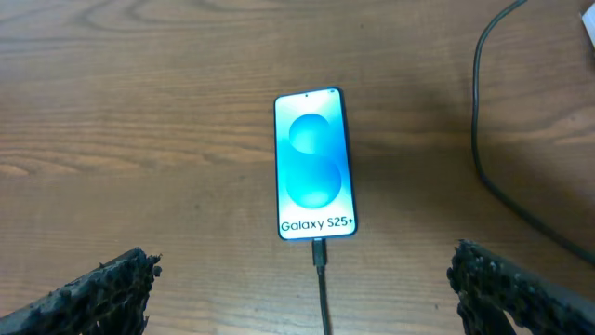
The spot at (227, 284) lies at roughly 28.8 cm from the camera.
In this image, the spot at (71, 169) is behind the spot at (484, 99) by roughly 6.7 cm.
The real-world distance between the spot at (295, 167) and the spot at (570, 184) is approximately 24.5 cm.
Along the camera's viewing axis, the spot at (570, 184) is 26.1 cm out.
Looking through the camera, the spot at (295, 167) is about 30.5 cm away.
